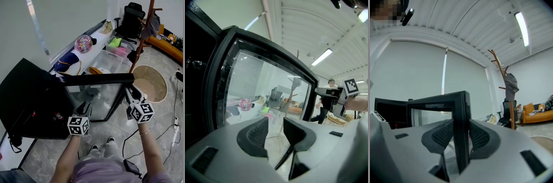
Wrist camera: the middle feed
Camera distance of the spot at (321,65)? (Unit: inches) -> 89.9
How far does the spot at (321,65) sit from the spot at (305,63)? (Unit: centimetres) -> 91.8
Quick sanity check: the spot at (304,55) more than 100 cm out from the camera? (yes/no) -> Yes
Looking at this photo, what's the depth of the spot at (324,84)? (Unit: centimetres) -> 305.3
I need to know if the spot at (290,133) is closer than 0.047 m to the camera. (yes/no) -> No
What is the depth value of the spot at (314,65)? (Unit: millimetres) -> 2045
